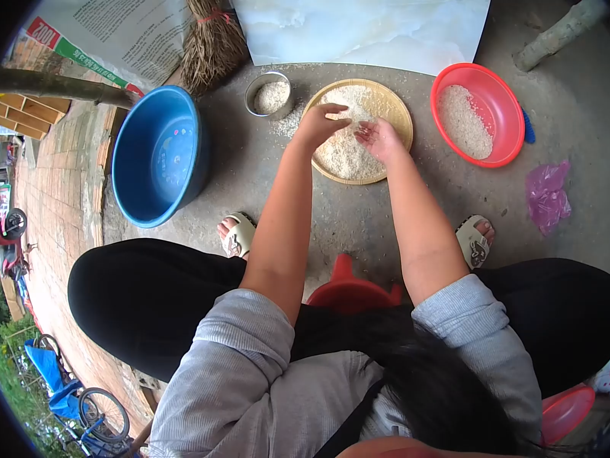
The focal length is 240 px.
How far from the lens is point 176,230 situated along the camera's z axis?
2.265 ft

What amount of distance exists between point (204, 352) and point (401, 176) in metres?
0.361

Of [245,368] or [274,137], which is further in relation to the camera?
[274,137]

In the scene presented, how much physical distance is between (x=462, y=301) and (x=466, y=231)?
0.358 metres

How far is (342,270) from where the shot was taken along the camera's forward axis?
20.27 inches

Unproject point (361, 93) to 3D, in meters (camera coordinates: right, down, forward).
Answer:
(0.135, -0.337, 0.503)

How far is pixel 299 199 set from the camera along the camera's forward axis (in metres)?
0.341

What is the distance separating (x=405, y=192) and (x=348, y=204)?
0.789ft

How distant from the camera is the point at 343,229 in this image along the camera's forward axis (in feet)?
1.896

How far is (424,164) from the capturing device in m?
0.503

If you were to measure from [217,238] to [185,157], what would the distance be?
0.921ft

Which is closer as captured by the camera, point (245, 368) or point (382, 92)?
point (245, 368)

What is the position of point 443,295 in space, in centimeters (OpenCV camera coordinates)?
(13.9, 6.8, 20.0)

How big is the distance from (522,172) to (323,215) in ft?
1.941

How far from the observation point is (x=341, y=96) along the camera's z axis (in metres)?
0.511

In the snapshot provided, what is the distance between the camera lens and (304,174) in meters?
0.362

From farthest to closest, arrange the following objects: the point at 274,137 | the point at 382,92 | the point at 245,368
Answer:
the point at 274,137 > the point at 382,92 > the point at 245,368

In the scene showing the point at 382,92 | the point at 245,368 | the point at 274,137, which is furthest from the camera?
the point at 274,137

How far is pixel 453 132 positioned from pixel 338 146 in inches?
11.47

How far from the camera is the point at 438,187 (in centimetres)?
50.0

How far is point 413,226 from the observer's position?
290 mm

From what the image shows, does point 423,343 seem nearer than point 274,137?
Yes

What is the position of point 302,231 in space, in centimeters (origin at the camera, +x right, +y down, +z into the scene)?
(-0.3, 0.3, 33.8)
